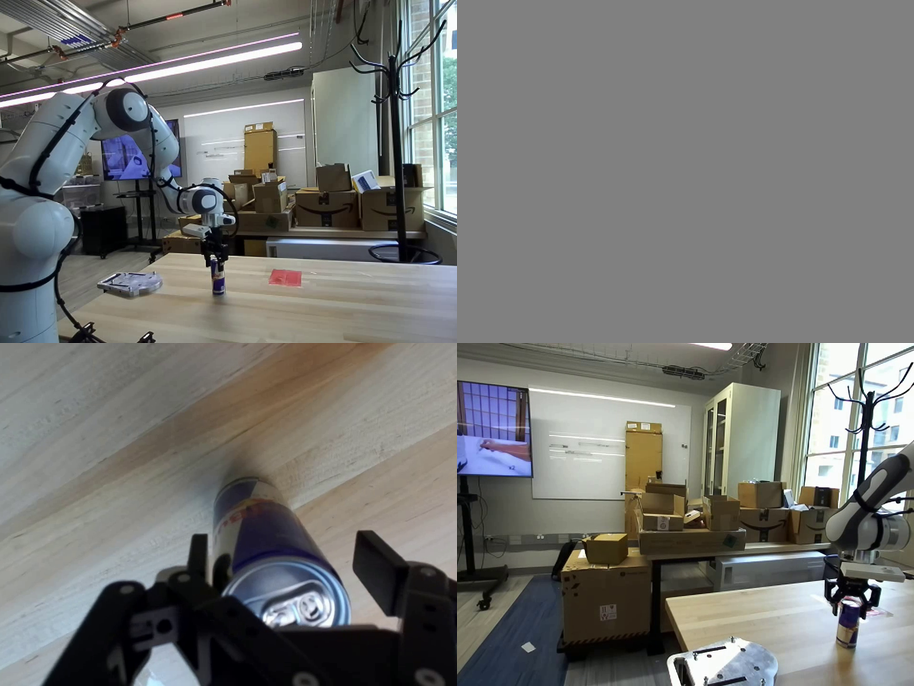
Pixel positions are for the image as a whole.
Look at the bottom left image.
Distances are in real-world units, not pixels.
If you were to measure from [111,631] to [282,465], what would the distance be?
0.578 ft

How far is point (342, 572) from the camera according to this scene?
0.886ft

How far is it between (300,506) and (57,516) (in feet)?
0.571

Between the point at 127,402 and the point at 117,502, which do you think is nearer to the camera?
the point at 127,402

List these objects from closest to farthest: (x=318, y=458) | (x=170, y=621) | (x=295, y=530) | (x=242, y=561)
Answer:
(x=170, y=621), (x=242, y=561), (x=295, y=530), (x=318, y=458)

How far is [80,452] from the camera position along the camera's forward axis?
0.234 meters

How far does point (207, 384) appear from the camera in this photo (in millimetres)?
224

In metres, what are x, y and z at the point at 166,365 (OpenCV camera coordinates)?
(-0.040, -0.094, 0.220)

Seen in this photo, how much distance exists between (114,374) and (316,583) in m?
0.177

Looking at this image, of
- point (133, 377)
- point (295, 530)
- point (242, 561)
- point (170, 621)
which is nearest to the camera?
point (170, 621)

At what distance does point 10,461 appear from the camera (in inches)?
9.21

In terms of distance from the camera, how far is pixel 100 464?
23.7 centimetres

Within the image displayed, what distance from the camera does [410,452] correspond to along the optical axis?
0.798 ft

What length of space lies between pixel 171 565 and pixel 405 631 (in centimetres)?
19.5

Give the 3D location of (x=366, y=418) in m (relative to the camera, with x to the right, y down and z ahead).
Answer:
(0.092, -0.064, 0.235)

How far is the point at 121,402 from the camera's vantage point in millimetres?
225

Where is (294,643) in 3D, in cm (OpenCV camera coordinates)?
(1.7, 3.4, 9.3)

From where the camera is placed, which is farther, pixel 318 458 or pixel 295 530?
pixel 318 458

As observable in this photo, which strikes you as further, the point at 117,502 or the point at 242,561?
the point at 117,502

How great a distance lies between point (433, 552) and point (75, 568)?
270 millimetres

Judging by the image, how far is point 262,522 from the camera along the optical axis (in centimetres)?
16.5

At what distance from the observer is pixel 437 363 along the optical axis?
0.741ft

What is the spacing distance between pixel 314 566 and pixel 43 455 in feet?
0.639
